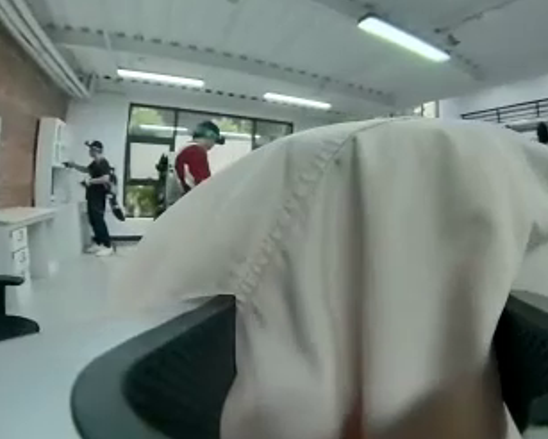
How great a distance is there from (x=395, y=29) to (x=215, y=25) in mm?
2173

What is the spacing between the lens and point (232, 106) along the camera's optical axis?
4.991m

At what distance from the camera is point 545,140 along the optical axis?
1.887 m

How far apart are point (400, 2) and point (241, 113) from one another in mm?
3655

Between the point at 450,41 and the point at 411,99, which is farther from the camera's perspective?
the point at 411,99

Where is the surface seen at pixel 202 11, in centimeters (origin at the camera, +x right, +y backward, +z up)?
(-94.3, -252.2, 218.1)

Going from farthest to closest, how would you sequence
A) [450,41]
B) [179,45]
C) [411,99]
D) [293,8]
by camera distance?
[411,99] → [179,45] → [293,8] → [450,41]

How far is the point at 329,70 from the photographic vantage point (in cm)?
383.8

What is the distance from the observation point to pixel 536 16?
133.9 centimetres

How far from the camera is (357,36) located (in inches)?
104.33

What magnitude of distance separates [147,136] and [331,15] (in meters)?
4.156

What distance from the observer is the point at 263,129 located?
5211 millimetres

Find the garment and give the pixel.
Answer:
[368, 291]

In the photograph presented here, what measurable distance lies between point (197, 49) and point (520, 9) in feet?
13.483

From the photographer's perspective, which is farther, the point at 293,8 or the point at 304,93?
the point at 304,93

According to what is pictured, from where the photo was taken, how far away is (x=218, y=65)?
364.0 cm

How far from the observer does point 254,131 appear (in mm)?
5181

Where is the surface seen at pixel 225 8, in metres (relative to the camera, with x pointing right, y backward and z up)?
(-0.666, -2.421, 2.166)
